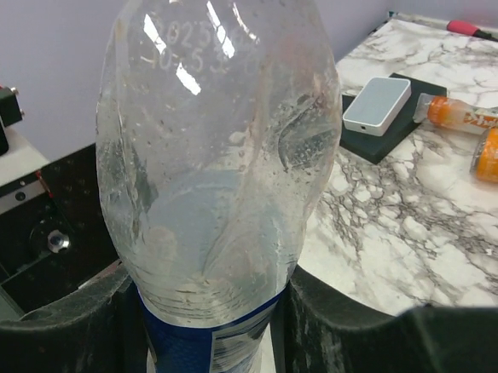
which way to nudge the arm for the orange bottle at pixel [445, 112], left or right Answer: right
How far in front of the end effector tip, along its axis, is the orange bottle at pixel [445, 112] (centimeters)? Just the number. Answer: 30
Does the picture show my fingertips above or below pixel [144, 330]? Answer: above
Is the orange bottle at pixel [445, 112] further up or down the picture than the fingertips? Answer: up
